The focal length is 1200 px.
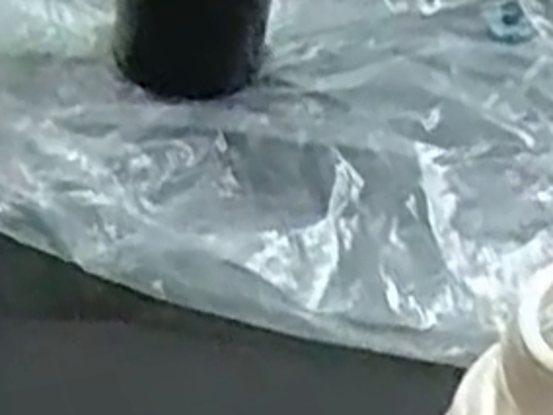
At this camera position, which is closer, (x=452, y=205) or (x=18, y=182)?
(x=18, y=182)

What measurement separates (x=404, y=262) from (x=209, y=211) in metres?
0.07

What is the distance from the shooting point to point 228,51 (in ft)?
1.79

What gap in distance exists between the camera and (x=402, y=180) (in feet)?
1.56

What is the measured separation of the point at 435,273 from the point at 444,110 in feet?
0.32

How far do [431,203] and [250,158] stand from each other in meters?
0.07

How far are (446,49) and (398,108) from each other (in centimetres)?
5.0

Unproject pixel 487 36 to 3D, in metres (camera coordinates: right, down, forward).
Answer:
(0.094, -0.077, 0.551)

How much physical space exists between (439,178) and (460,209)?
18 mm

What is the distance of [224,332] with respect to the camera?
1.371ft

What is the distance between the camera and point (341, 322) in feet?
1.39

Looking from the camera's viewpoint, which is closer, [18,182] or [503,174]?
[18,182]

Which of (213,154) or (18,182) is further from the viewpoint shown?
(213,154)

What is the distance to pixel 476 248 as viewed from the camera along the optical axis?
455mm

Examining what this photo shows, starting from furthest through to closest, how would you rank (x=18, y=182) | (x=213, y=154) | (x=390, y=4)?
1. (x=390, y=4)
2. (x=213, y=154)
3. (x=18, y=182)

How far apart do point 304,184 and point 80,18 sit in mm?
162

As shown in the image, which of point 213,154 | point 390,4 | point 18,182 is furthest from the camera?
point 390,4

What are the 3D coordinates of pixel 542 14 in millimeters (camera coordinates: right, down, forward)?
(122, -89, 568)

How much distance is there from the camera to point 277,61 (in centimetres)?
52.3

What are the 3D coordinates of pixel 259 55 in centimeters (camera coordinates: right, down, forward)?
(-0.8, -6.6, 53.1)

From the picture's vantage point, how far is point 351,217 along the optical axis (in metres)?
0.45

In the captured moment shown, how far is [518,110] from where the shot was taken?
1.696ft

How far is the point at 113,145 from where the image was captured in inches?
18.27
